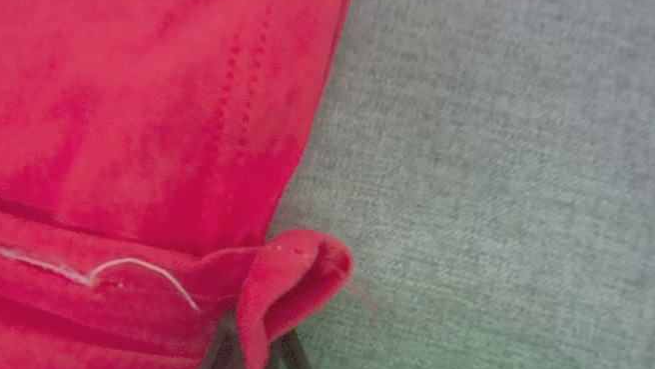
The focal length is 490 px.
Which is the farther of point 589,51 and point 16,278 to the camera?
point 589,51

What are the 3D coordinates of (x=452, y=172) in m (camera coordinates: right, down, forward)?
(0.025, -0.002, 0.106)

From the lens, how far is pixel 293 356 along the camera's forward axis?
8.0 centimetres

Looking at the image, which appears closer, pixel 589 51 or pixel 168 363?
pixel 168 363

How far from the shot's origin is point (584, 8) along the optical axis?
0.120 meters

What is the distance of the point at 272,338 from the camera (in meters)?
0.082

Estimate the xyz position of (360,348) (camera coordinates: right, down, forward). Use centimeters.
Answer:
(0.6, 3.2, 9.5)

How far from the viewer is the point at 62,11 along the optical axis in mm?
105

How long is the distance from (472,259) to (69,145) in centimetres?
8.5

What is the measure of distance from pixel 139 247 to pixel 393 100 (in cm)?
6.0

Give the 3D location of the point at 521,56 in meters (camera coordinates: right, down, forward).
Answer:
(0.040, -0.026, 0.115)

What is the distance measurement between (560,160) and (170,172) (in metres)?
0.078

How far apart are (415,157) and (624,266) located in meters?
0.045

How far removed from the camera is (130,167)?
0.309 feet

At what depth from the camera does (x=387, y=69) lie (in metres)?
0.111

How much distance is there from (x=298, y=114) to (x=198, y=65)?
2.2 centimetres

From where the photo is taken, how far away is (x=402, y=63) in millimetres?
111

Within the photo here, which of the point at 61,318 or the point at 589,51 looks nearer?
the point at 61,318

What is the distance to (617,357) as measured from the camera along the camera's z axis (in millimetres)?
99

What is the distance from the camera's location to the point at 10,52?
0.102m

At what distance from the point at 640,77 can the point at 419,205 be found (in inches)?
2.16
